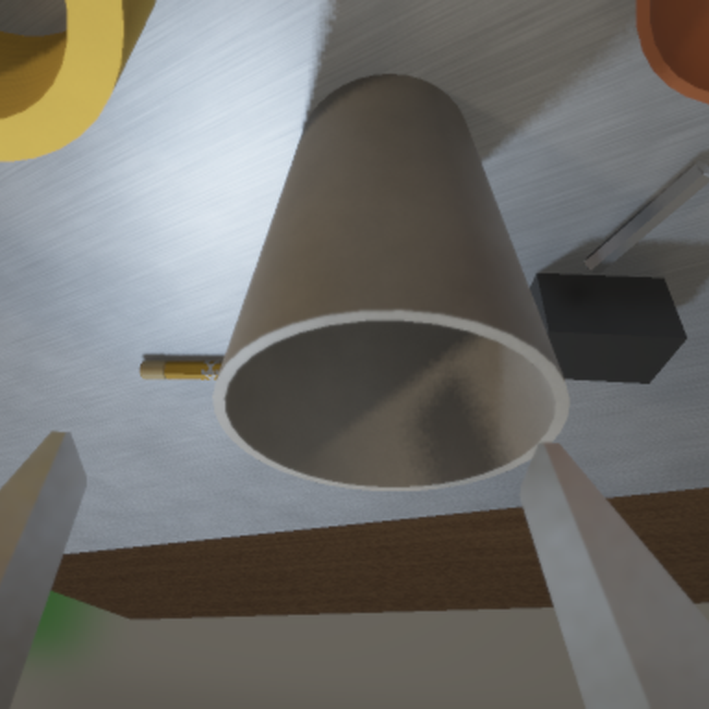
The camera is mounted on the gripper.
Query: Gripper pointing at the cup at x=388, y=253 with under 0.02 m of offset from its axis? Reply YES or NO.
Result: NO
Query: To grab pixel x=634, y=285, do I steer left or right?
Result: The answer is right.
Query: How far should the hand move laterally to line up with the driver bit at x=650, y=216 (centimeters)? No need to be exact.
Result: Roughly 13 cm right.
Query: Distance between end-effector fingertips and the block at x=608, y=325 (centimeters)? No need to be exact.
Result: approx 17 cm
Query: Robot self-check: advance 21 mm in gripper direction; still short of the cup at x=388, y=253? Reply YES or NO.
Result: YES
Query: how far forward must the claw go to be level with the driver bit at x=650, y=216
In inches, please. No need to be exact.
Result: Estimated 5 in.
